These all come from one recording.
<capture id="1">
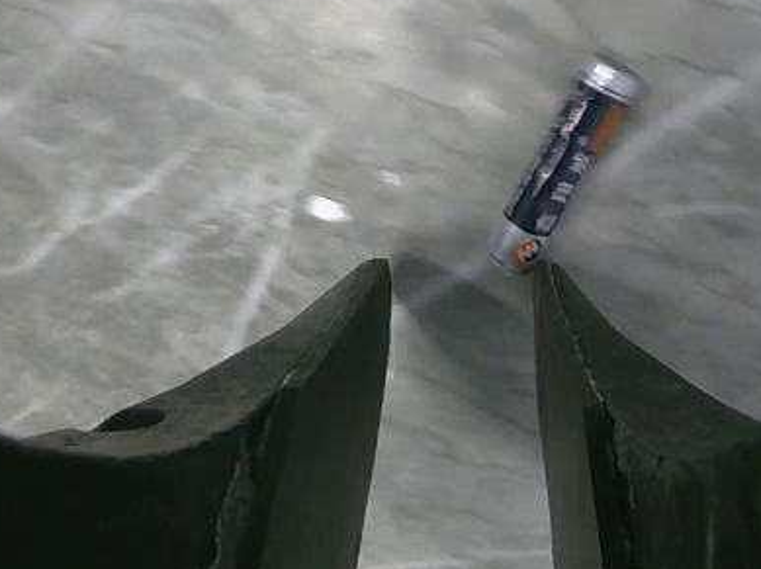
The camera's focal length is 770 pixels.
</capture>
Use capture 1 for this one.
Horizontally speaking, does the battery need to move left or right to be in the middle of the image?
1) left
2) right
1
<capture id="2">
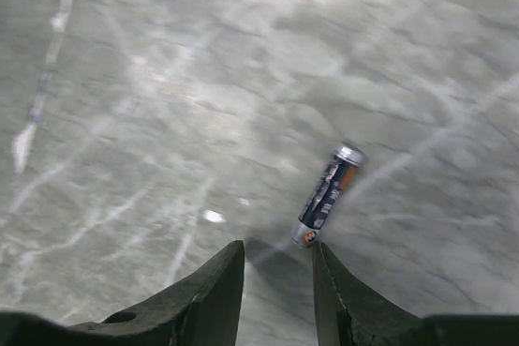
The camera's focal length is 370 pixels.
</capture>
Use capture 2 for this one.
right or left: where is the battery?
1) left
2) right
2
